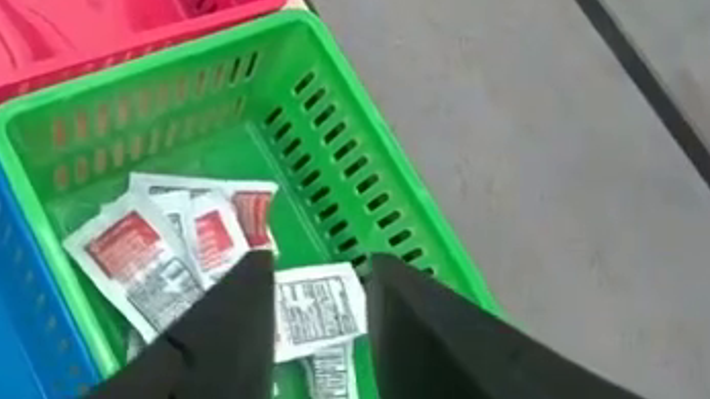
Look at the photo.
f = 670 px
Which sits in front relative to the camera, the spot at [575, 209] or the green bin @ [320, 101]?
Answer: The green bin @ [320, 101].
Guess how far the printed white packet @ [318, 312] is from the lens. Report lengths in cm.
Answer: 23.5 cm.
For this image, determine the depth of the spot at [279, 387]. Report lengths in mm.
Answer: 230 mm.
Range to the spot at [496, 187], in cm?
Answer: 139.8 cm.
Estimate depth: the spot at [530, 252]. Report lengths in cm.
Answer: 137.6 cm.
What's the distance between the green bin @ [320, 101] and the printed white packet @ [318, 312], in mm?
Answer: 74 mm.
